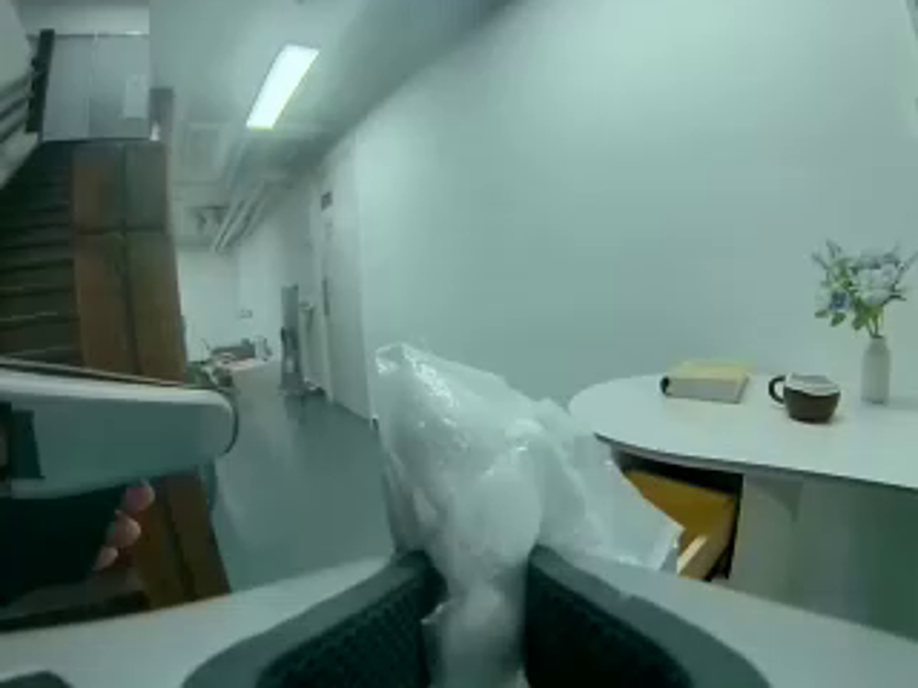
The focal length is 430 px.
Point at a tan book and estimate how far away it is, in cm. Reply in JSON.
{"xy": [695, 376], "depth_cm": 84.0}
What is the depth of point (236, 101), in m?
2.631
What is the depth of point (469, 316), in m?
1.962
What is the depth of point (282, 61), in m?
1.890
